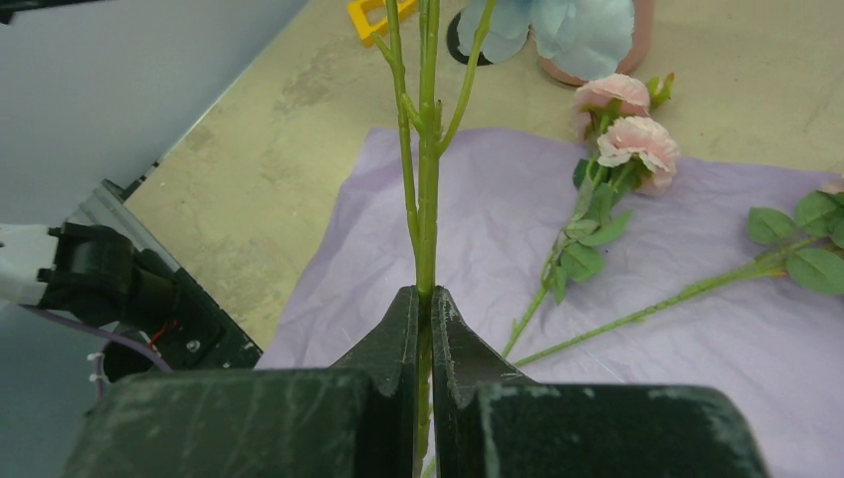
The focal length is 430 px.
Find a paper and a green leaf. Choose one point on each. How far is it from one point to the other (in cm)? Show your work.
Paper: at (748, 341), depth ≈ 34.6 cm
Green leaf: at (813, 264), depth ≈ 31.9 cm
Gap in the image plane ≈ 6.9 cm
Depth gap = 34.6 − 31.9 = 2.7 cm
Straight-line distance = √(gap in the image plane² + depth gap²) = √(6.9² + 2.7²) = 7.4 cm
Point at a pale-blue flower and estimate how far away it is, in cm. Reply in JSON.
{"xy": [581, 27], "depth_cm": 12.6}
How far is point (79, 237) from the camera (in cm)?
41.7
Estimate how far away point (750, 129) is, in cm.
41.9
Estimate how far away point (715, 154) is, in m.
0.418
